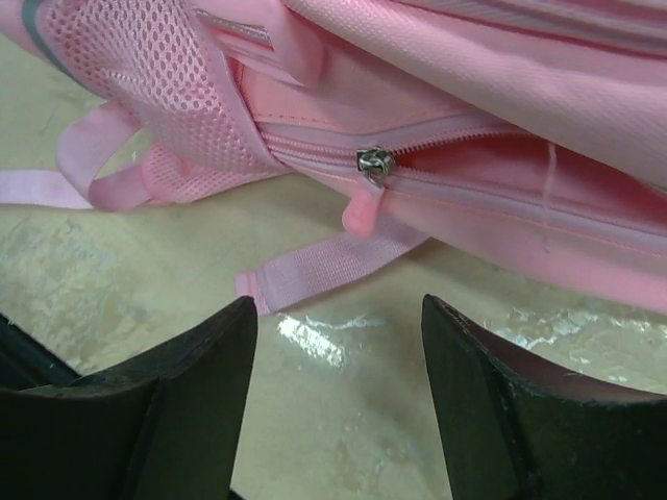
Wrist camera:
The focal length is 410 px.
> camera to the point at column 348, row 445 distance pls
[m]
0.213 m
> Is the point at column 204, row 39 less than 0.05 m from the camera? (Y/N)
N
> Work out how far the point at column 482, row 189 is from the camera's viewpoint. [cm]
13.1 cm
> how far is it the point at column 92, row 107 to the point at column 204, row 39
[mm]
215 mm
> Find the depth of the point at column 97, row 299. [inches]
10.6 in
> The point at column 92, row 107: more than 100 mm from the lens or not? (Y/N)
Y
